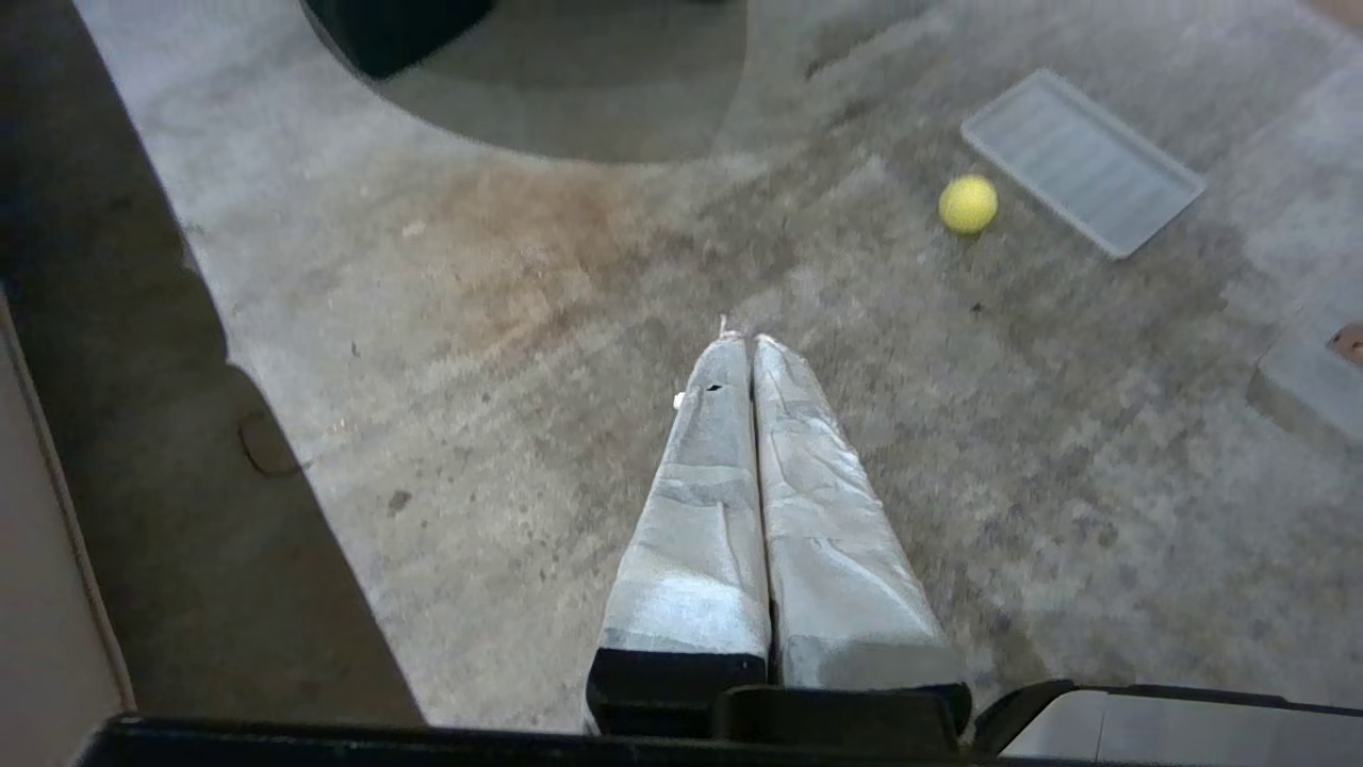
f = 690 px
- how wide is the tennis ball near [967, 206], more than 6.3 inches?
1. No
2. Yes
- 1
